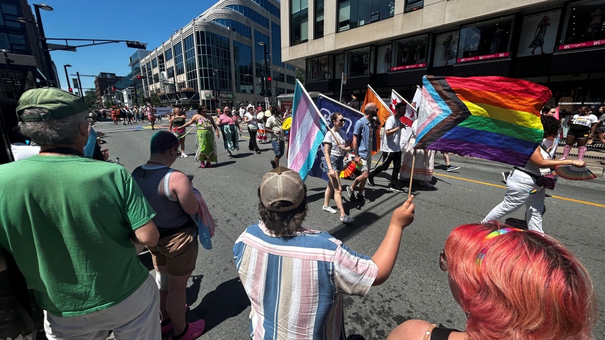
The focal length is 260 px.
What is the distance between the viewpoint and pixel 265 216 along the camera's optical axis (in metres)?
1.30

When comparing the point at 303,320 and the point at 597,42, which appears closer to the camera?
the point at 303,320

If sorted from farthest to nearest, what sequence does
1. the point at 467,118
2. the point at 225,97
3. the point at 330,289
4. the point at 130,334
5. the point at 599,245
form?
1. the point at 225,97
2. the point at 599,245
3. the point at 467,118
4. the point at 130,334
5. the point at 330,289

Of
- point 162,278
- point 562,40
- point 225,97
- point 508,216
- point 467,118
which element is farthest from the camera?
point 225,97

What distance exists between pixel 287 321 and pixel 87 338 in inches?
42.5

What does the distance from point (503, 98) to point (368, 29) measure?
2115cm

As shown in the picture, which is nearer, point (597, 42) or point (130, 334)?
point (130, 334)

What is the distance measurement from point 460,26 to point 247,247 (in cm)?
2082

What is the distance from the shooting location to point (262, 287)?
1.25 m

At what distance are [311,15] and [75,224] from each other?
2774 centimetres

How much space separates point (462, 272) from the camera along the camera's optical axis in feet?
3.00

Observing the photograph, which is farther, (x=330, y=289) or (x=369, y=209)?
(x=369, y=209)

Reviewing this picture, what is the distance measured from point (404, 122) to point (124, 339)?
6.16 m

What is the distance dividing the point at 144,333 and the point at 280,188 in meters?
1.20

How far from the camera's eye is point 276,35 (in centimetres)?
6506

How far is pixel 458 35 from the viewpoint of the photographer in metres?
16.8

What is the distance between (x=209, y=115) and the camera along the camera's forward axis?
8344 mm

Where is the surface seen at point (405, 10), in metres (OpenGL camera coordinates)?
(7.34, 11.38, -18.23)

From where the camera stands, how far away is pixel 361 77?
22.2 m

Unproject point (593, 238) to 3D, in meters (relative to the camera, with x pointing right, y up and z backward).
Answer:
(4.10, -0.97, -3.60)

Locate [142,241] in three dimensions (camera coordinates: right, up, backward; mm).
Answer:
(-857, -385, -1370)

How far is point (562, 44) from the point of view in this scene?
13.0 meters

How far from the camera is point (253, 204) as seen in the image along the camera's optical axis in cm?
501
